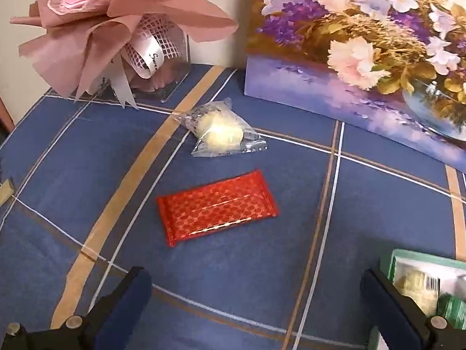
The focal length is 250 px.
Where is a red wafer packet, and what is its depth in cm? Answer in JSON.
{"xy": [218, 206], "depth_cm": 25.7}
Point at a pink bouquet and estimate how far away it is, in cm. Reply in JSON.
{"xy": [117, 14], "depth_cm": 16.7}
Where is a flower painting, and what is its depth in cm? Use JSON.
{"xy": [416, 32], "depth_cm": 21.2}
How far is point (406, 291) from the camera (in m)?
0.197
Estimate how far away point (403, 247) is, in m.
0.248
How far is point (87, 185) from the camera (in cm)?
27.3
